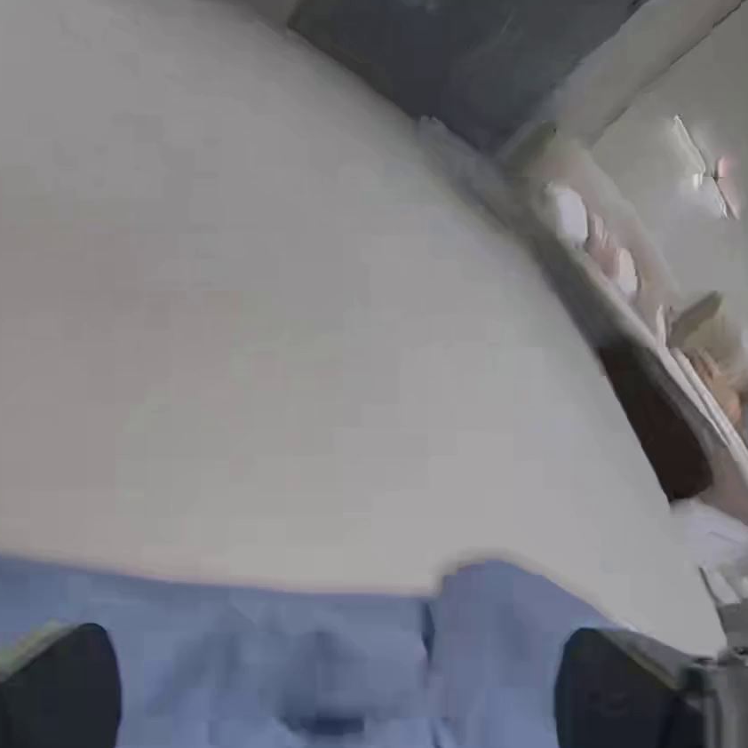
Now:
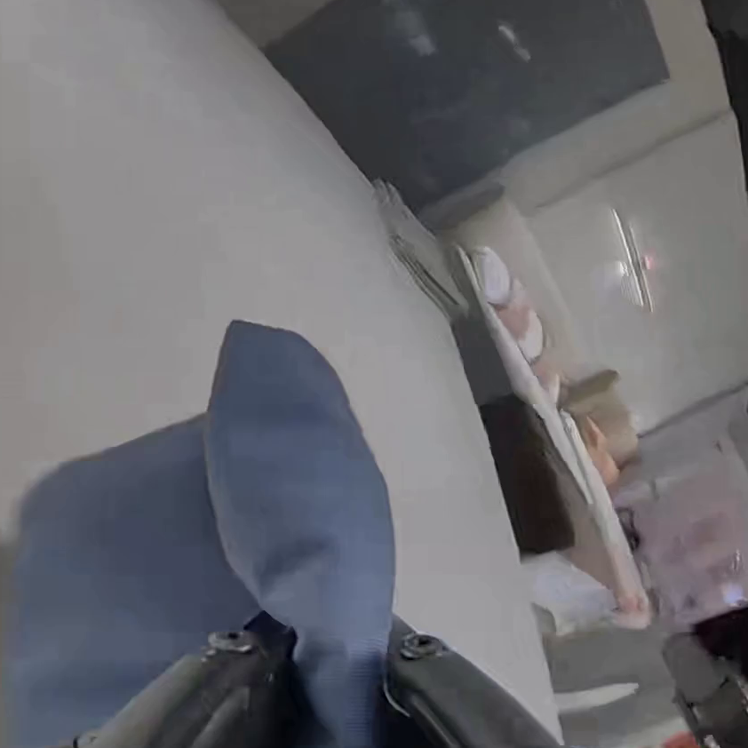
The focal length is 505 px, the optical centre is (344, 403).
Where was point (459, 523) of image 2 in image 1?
[593, 455]
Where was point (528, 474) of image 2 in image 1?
[653, 410]
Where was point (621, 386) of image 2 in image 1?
[727, 308]
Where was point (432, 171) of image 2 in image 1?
[482, 122]
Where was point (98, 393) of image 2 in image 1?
[25, 303]
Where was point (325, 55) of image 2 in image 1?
[338, 33]
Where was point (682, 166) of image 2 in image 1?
[727, 59]
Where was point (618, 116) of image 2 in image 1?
[649, 22]
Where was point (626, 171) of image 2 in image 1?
[674, 77]
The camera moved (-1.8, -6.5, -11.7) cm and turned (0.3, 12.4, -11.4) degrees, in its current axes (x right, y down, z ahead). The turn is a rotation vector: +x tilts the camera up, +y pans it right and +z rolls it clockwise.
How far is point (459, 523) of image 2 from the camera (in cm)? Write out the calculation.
Same point in image 1: (593, 455)
Lens distortion: too large to triangulate
Depth by eye ≈ 68.7 cm
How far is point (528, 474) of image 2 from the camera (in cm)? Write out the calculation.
Same point in image 1: (653, 410)
Lens distortion: too large to triangulate
Depth by eye ≈ 191.3 cm
